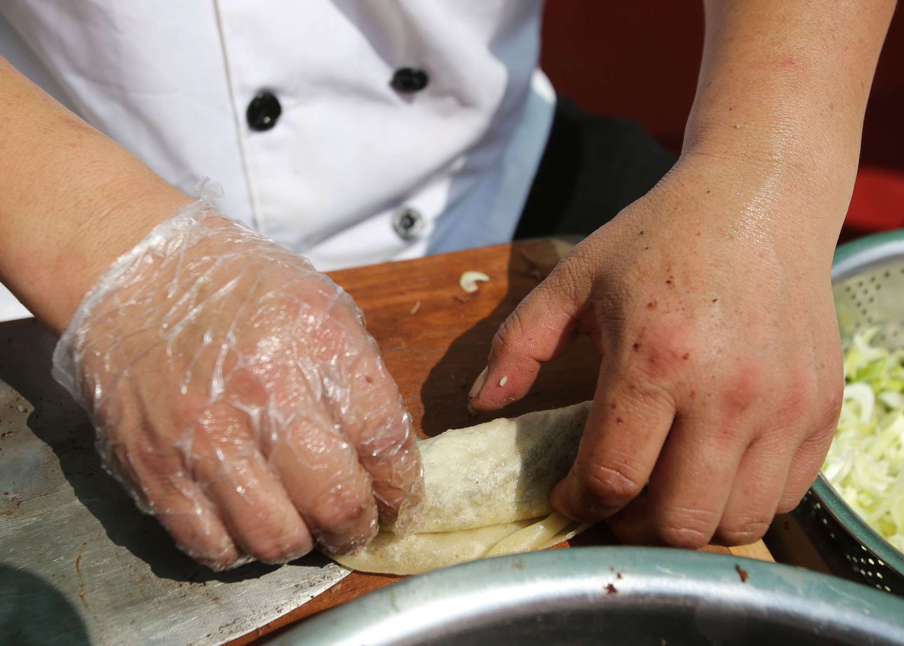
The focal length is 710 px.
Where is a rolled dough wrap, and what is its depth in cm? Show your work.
Pixel: (484, 494)
Edges: (362, 570), (589, 409)
Span in pixels = √((589 − 362)² + (570 − 409)²) = 278 px
Physical span ≈ 11.5 cm
Depth = focal length × physical span / span in pixels = 710 × 11.5 / 278 = 29.4 cm
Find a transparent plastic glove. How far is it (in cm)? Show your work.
Pixel: (240, 397)
Edges: (113, 264), (373, 533)
Span in pixels = √((373 − 113)² + (533 − 264)²) = 374 px
Physical span ≈ 12.1 cm
Depth = focal length × physical span / span in pixels = 710 × 12.1 / 374 = 23.0 cm
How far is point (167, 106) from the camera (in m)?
0.339
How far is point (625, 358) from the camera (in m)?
0.242
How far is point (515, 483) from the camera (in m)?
0.297
